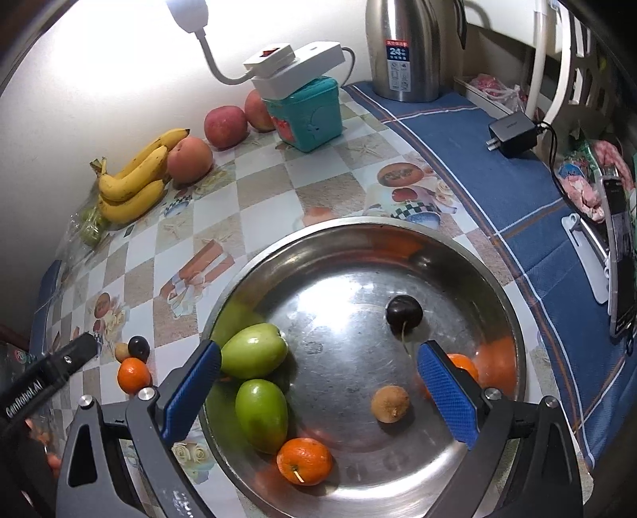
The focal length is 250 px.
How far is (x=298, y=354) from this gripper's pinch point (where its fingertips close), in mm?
61

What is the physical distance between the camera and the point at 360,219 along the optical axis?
0.185m

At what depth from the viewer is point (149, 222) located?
0.303 metres

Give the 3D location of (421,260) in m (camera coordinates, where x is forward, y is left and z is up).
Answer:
(0.178, -0.082, 0.011)

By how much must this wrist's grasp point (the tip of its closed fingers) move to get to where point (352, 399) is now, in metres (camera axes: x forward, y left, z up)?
(0.030, -0.025, -0.054)

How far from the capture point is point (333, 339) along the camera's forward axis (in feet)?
0.598

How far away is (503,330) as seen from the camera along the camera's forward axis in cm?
12.9

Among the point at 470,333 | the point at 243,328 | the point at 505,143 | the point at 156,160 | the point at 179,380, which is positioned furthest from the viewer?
the point at 156,160

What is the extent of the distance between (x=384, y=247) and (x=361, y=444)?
0.152 metres

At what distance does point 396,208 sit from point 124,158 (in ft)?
1.692

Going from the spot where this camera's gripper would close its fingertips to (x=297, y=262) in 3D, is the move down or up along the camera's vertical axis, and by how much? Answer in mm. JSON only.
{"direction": "up", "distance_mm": 46}

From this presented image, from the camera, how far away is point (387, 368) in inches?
6.45

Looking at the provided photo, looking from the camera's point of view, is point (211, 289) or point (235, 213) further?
point (235, 213)

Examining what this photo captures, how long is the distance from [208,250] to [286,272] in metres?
0.110

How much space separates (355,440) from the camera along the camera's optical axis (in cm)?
14.4

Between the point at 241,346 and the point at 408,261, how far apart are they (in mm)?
141

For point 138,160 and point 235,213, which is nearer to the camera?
point 235,213

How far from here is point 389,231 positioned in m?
0.179

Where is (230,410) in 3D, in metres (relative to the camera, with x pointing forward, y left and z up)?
(0.157, 0.066, -0.103)

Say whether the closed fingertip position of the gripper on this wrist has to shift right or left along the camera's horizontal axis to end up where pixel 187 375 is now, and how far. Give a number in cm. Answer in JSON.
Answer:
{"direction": "left", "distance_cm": 5.1}

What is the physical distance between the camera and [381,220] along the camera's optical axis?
18.0cm

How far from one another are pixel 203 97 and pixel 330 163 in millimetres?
292

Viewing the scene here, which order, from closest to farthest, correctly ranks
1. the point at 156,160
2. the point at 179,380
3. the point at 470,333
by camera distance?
1. the point at 179,380
2. the point at 470,333
3. the point at 156,160

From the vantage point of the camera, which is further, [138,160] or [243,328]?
[138,160]

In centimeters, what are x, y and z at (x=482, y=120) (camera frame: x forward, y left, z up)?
(27.0, -26.8, 24.9)

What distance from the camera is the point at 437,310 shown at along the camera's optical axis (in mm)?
172

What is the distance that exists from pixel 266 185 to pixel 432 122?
0.260m
